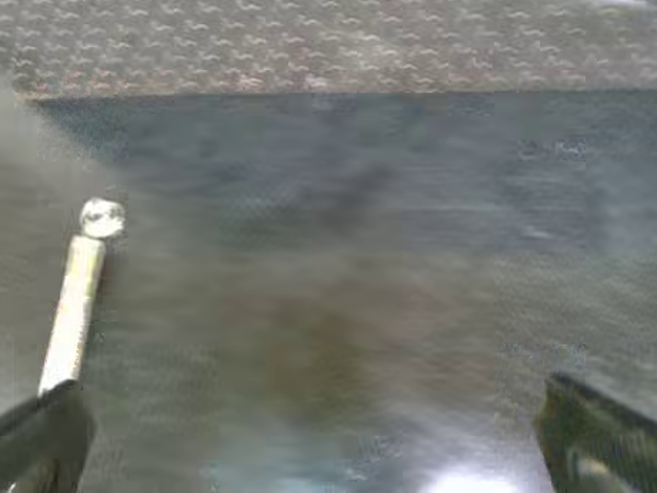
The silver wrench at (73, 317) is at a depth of 12.5 inches.
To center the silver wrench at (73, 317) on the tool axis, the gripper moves 6.5 inches to the left and 4.6 inches down.
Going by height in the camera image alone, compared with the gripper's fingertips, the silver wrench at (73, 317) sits higher.
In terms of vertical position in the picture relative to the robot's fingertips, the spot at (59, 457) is further down.
